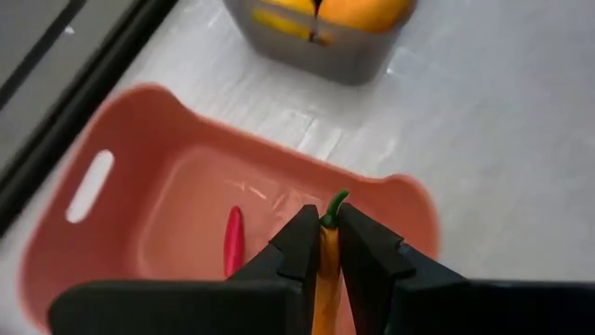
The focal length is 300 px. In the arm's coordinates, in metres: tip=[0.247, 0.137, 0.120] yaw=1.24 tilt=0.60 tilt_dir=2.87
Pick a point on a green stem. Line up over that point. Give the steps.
Green stem: pixel (329, 221)
Spot straight below the gripper: (320, 236)
Error right in the picture ≈ 0.000 m
Error up in the picture ≈ 0.000 m
Picture right, in the arm's axes = (cos(yaw), sin(yaw)) = (cos(1.24), sin(1.24)) = (0.325, 0.946)
Picture up, in the arm's axes = (-sin(yaw), cos(yaw)) = (-0.946, 0.325)
Move = error right × picture right + error up × picture up = 0.000 × (0.325, 0.946) + 0.000 × (-0.946, 0.325) = (0.000, 0.000) m
Goal = tip + move = (0.247, 0.137) + (0.000, 0.000) = (0.247, 0.137) m
Distance to move = √(0.000² + 0.000²) = 0.000 m
Lined up before moving (within 0.02 m)? 0.000 < 0.02, so yes
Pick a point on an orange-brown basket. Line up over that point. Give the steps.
Orange-brown basket: pixel (131, 223)
Spot straight below the gripper: (320, 236)
Error right in the picture ≈ -0.143 m
Error up in the picture ≈ 0.009 m
Picture right, in the arm's axes = (cos(yaw), sin(yaw)) = (cos(1.24), sin(1.24)) = (0.325, 0.946)
Picture up, in the arm's axes = (-sin(yaw), cos(yaw)) = (-0.946, 0.325)
Move = error right × picture right + error up × picture up = -0.143 × (0.325, 0.946) + 0.009 × (-0.946, 0.325) = (-0.055, -0.132) m
Goal = tip + move = (0.247, 0.137) + (-0.055, -0.132) = (0.192, 0.005) m
Distance to move = √((-0.055)² + (-0.132)²) = 0.143 m
Lined up before moving (within 0.02 m)? 0.143 ≥ 0.02, so no
